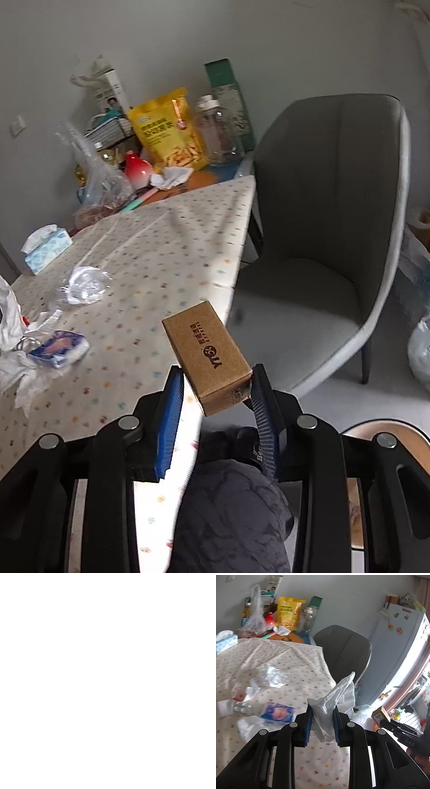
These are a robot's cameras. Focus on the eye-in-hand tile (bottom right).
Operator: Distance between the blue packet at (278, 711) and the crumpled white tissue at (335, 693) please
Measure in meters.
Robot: Approximately 0.143m.
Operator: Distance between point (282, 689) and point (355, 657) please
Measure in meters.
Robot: Approximately 0.559m.
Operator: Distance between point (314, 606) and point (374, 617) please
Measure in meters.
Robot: Approximately 0.713m.
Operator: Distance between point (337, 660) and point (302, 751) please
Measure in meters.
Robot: Approximately 0.697m.
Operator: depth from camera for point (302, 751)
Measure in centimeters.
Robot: Approximately 16.6cm.
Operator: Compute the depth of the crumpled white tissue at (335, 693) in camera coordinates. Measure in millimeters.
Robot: Approximately 121mm.
